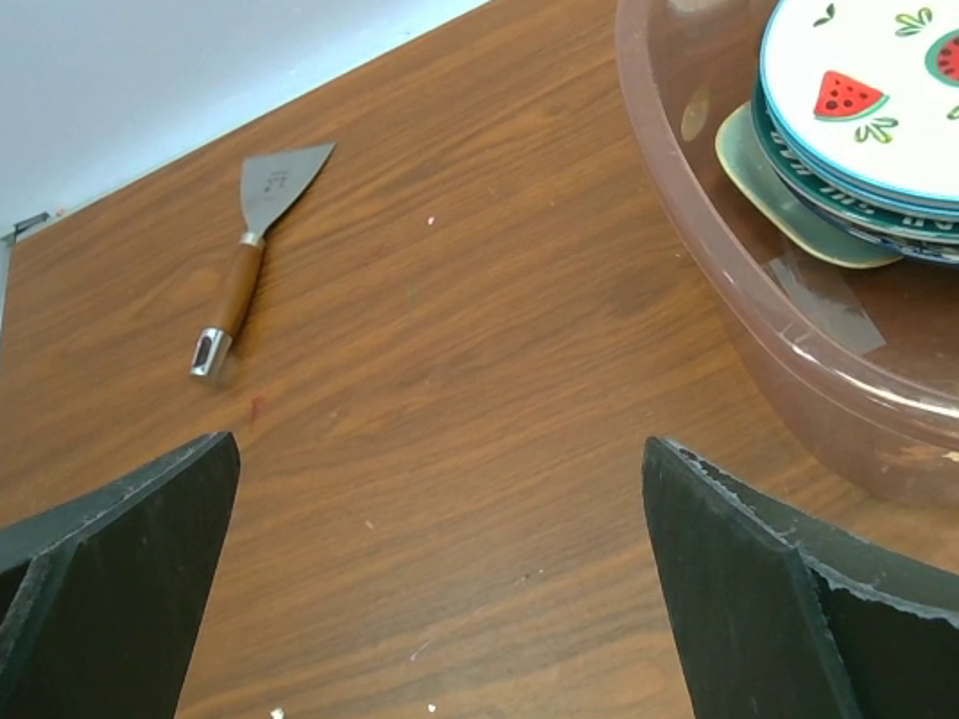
Q1. Which way across the photo must the wooden handle near [239, 285] be dragged so that it reaches the fruit-marked plate near [900, 61]? Answer right or left.
A1. right

Q2. Moving the fruit-marked plate near [900, 61] toward the wooden handle near [239, 285]: up or down, as seen in the picture?
A2. down

